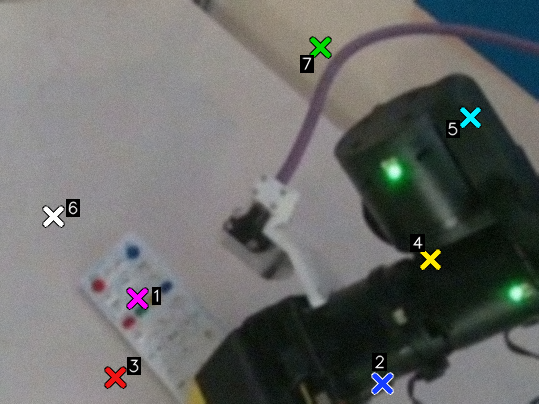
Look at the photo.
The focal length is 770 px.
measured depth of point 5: 0.340 metres
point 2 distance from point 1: 0.173 metres
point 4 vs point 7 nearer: point 4
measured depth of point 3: 0.445 metres
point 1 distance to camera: 0.484 metres
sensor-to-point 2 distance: 0.392 metres
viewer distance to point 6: 0.526 metres
